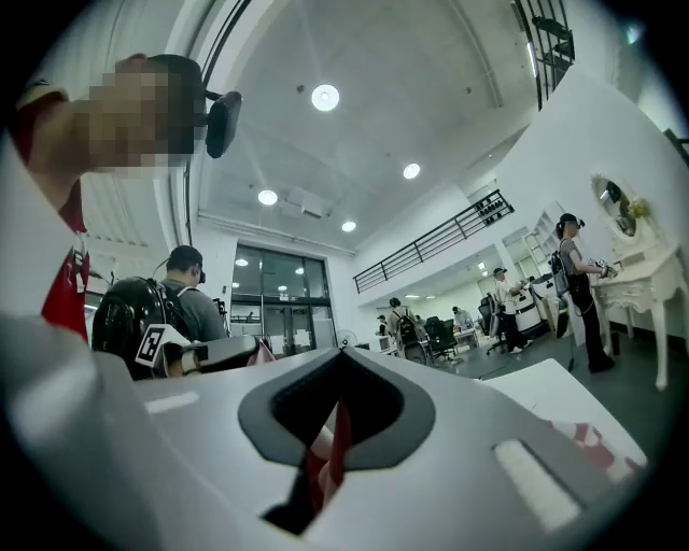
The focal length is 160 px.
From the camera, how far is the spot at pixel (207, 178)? Somewhere near 327.4 centimetres.
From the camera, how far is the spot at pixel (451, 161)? Somewhere near 447.4 centimetres.
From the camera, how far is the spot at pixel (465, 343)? Somewhere near 402.9 centimetres.
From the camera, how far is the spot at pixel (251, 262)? Somewhere near 513.1 centimetres.
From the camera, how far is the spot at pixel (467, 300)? Somewhere near 668.1 centimetres.
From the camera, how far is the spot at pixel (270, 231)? Somewhere near 531.9 centimetres.
